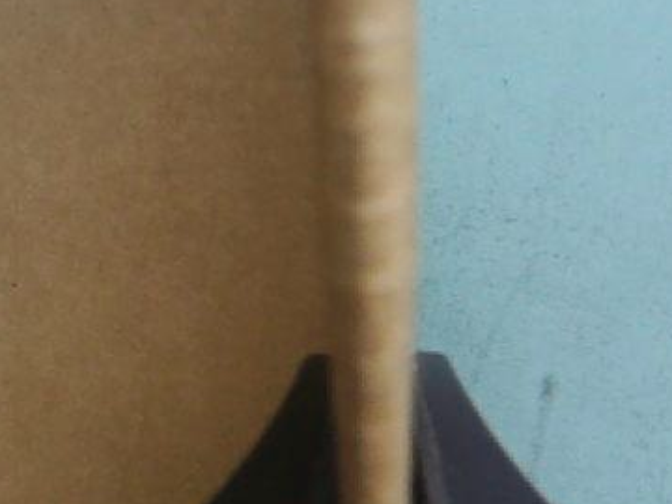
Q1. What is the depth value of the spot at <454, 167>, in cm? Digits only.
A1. 43

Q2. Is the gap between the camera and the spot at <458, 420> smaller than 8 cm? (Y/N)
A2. N.

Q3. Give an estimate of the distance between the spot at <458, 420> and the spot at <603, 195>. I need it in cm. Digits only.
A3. 34

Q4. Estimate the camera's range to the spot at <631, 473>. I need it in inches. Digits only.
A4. 15

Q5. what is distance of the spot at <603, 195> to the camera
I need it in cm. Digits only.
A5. 42

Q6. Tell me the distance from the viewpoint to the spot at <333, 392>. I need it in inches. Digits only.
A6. 4

